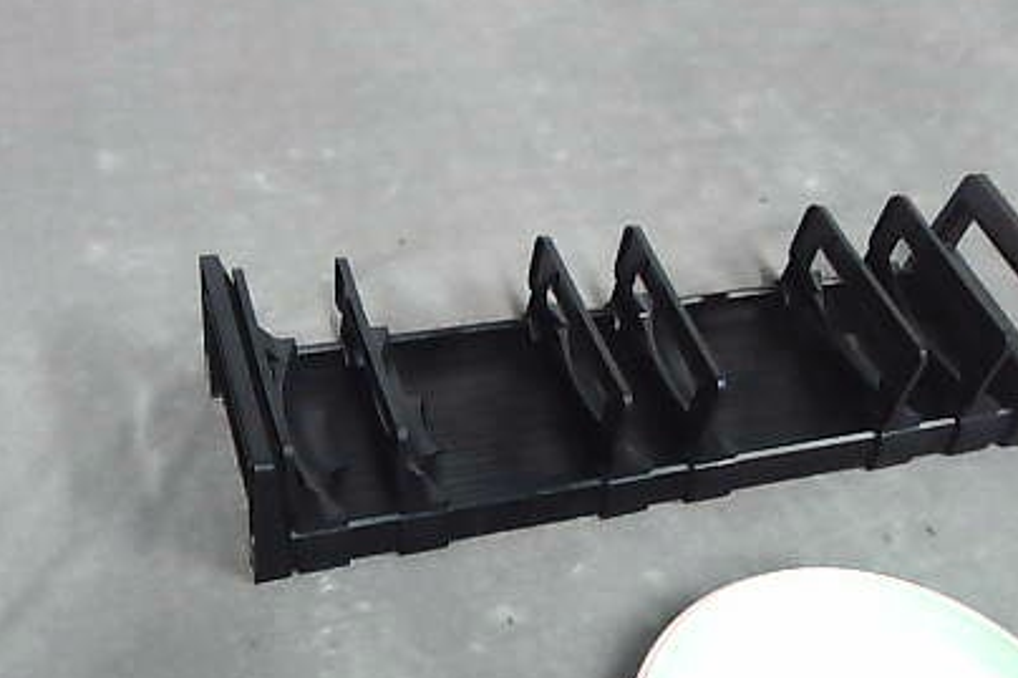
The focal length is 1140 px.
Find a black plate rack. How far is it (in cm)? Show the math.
Location: (354, 462)
Opposite edges: (636, 229), (685, 496)
Span in the image = sqrt((685 - 636)**2 + (496 - 229)**2) = 271 px
True span ~ 13.1 cm
Depth = focal length * true span / span in the image = 1140 * 13.1 / 271 = 55.1 cm
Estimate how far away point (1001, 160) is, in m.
0.74
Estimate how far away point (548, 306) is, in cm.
55.5
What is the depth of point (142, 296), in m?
0.58
